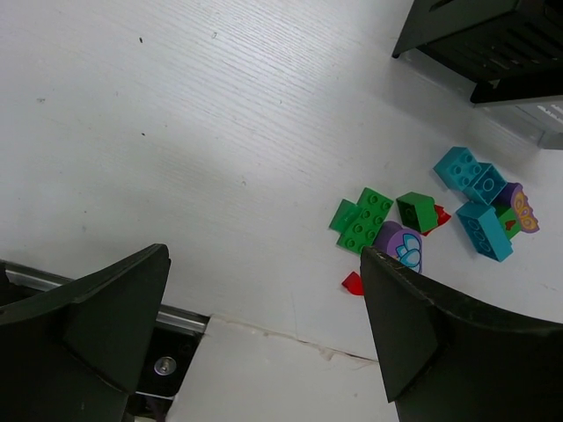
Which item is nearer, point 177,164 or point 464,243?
point 177,164

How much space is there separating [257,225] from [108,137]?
147mm

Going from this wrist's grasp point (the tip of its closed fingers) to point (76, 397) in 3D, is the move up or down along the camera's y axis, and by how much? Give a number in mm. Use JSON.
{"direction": "down", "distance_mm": 28}

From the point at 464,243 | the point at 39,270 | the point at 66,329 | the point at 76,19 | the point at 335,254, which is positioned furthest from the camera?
the point at 464,243

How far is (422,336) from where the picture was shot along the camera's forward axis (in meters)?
0.085

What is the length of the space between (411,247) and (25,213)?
13.44 inches

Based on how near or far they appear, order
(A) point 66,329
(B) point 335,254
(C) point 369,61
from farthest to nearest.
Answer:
(B) point 335,254 > (C) point 369,61 > (A) point 66,329

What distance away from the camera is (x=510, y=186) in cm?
35.3

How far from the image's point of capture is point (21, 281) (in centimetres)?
28.5

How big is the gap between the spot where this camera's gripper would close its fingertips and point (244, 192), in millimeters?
172

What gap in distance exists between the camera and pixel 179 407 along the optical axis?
13.59 inches

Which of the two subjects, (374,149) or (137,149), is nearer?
(137,149)

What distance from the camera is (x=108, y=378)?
9.9 centimetres

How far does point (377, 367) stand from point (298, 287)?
145 mm

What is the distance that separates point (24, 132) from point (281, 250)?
0.236 metres

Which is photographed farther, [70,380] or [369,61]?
[369,61]

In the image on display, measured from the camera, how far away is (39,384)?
7.1cm

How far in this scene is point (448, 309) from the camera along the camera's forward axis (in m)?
0.078

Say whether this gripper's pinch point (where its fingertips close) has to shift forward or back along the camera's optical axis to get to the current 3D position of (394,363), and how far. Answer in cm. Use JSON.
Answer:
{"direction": "back", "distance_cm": 4.3}

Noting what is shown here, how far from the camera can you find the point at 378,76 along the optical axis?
0.321 meters

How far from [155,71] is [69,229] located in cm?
14.9

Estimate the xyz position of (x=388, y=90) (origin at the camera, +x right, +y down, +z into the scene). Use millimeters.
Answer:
(108, -118, 326)

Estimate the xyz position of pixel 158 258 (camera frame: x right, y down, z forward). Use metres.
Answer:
(-0.047, 0.018, 0.140)

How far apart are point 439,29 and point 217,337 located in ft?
1.072

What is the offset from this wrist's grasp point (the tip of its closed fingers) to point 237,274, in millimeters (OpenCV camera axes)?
(-30, 41, 183)

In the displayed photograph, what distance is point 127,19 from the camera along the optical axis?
0.869 feet

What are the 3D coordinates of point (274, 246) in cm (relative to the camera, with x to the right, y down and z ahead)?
(-0.1, 3.1, 33.5)
